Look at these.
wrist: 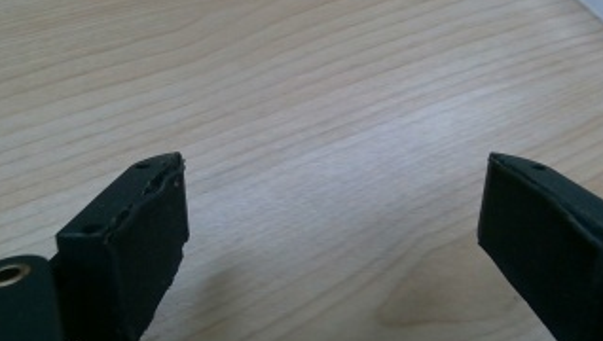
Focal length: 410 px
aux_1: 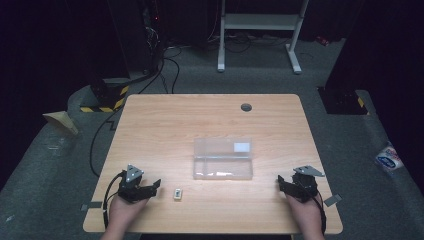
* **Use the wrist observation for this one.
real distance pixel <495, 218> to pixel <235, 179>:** 7.4 cm.
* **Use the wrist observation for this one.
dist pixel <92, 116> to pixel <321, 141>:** 7.9 cm.
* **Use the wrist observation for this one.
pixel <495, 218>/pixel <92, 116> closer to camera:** Pixel <495, 218>.
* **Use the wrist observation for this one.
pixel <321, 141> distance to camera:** 13.7 cm.
